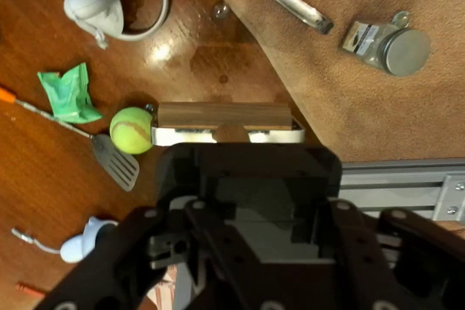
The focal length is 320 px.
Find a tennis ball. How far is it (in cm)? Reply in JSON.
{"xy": [131, 122], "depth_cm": 40.1}
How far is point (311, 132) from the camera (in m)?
0.450
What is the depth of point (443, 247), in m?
0.100
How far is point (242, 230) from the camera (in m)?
0.135
